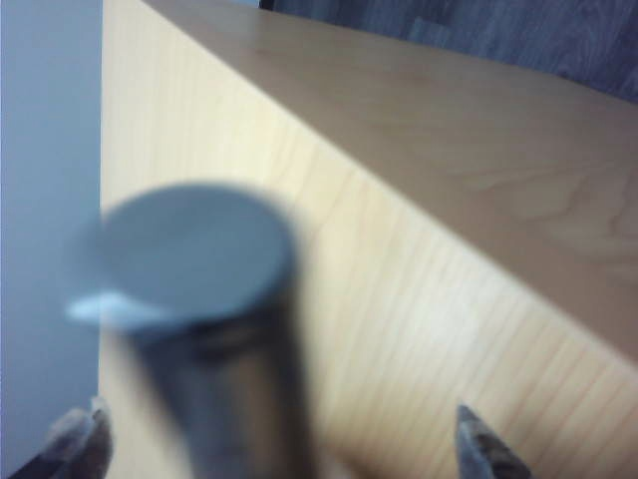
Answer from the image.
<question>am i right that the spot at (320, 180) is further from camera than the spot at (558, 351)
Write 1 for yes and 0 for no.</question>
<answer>1</answer>
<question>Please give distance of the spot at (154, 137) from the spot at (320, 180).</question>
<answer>8.0 in</answer>
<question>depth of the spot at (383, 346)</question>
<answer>5.4 in</answer>
